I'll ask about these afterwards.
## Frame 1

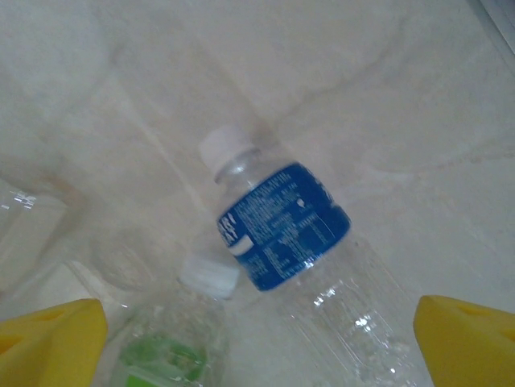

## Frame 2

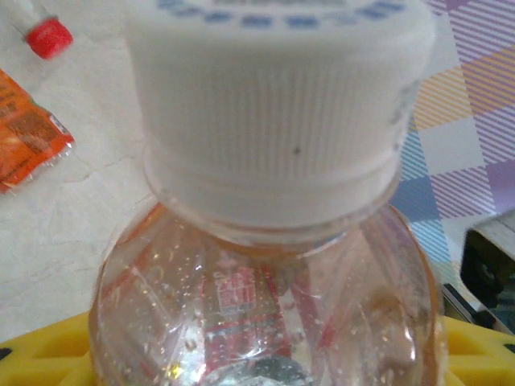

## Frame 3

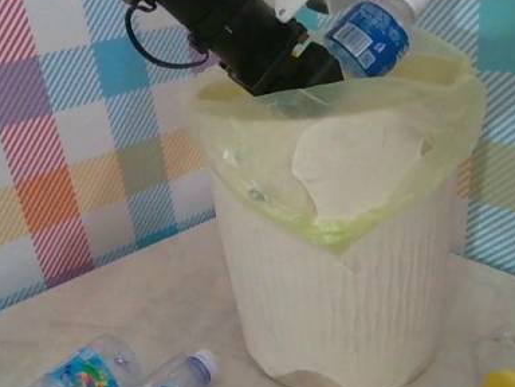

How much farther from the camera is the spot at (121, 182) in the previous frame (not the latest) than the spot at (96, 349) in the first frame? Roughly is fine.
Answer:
8 inches
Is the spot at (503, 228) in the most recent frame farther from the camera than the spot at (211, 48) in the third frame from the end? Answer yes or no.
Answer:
yes
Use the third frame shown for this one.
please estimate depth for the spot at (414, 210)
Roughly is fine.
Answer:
about 17 inches
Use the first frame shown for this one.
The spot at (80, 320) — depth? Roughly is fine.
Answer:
about 3 inches
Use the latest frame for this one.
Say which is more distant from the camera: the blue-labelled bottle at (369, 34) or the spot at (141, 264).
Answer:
the spot at (141, 264)
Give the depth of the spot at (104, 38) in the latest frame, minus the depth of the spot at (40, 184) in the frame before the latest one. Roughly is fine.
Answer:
22 inches
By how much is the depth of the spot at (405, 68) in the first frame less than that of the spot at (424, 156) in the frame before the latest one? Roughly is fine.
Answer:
15 inches
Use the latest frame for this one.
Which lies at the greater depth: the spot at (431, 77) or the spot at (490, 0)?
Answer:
the spot at (490, 0)
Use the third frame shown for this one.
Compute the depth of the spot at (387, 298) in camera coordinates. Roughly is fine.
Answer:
about 18 inches
